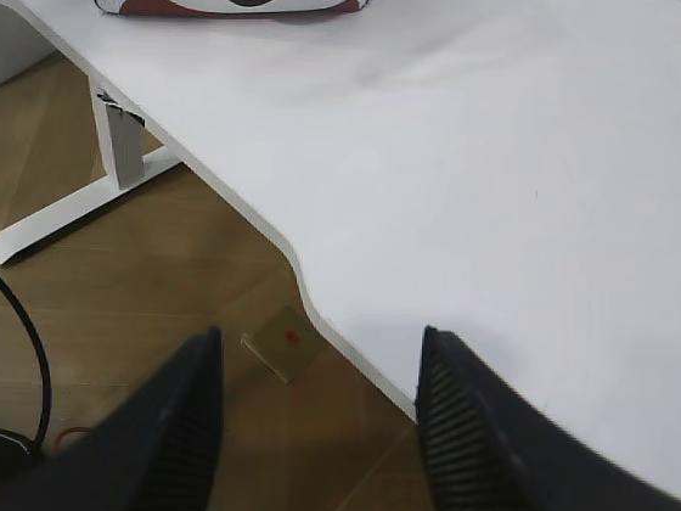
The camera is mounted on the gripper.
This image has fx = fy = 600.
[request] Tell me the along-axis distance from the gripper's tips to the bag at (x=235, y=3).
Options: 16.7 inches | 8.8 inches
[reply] 16.7 inches
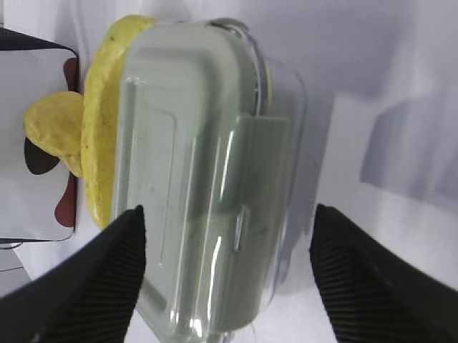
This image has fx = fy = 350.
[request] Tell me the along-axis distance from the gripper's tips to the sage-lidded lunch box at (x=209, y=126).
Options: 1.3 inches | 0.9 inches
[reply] 0.9 inches
